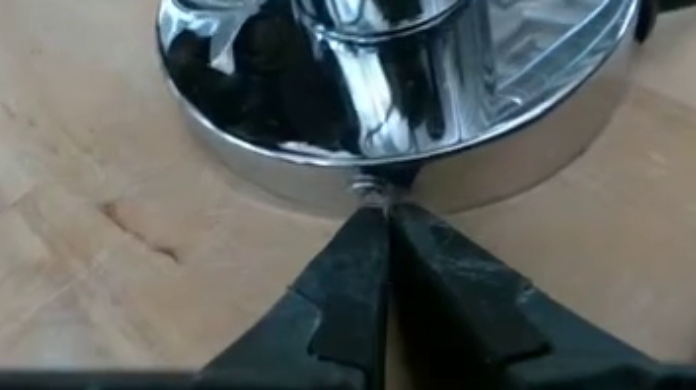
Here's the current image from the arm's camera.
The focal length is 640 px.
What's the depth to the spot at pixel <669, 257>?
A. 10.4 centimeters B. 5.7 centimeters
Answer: A
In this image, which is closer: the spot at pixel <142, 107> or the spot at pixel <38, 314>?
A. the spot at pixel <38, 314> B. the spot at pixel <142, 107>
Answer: A
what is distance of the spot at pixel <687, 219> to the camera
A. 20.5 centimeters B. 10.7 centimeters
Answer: B
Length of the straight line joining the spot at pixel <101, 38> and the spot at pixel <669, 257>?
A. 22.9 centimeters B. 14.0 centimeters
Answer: B
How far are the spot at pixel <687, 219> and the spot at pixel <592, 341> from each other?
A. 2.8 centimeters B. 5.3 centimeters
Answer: B
